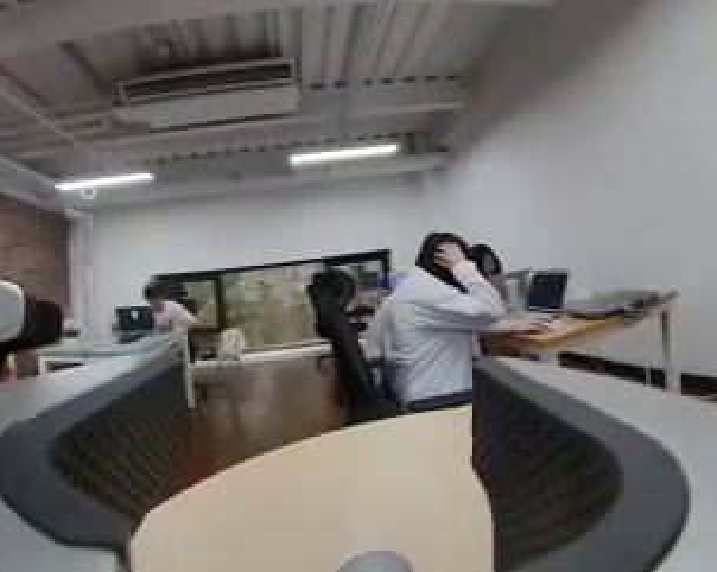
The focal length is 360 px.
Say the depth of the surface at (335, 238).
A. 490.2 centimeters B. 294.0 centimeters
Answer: A. 490.2 centimeters
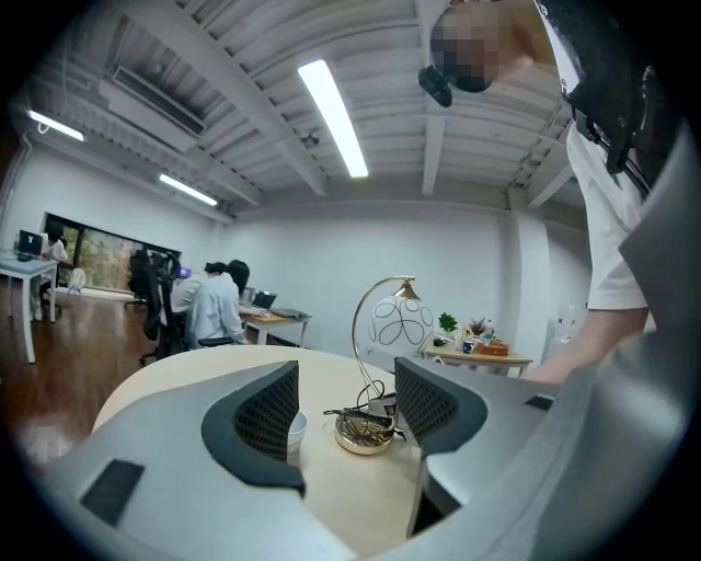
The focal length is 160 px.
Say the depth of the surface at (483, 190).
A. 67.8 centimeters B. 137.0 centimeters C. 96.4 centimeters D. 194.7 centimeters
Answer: D. 194.7 centimeters
